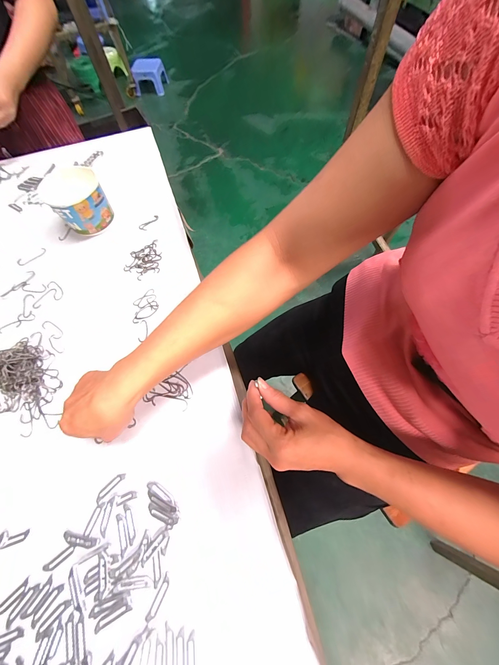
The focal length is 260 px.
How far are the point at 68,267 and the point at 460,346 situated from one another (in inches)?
21.54

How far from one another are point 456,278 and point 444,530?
225 mm

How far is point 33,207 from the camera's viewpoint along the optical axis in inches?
19.92

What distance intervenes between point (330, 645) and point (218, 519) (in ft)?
3.032

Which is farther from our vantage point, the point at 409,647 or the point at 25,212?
the point at 409,647

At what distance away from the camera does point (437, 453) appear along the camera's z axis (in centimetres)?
32.5

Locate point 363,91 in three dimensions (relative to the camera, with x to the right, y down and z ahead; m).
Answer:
(0.275, -0.583, 0.626)

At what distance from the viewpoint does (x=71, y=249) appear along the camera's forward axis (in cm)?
46.6

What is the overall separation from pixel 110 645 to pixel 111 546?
7.8 centimetres

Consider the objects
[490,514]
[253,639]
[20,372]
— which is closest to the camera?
[490,514]

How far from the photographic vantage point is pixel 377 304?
0.329m

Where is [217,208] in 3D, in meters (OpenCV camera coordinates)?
(-0.191, -0.749, 1.559)

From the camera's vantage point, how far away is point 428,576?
85.5cm

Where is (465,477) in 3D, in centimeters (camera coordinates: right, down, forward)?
(21.5, 14.4, 25.7)

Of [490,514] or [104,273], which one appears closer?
[490,514]

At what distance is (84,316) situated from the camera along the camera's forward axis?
40.3cm

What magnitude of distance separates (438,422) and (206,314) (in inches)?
10.76

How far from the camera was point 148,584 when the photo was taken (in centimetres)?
26.6

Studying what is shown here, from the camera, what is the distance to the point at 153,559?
0.900 feet

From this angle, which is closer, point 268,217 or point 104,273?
point 104,273

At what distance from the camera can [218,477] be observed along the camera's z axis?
0.995 feet

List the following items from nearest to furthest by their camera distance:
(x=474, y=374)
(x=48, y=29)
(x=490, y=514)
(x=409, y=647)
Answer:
(x=474, y=374)
(x=490, y=514)
(x=48, y=29)
(x=409, y=647)

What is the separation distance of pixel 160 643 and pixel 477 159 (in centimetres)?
46.4
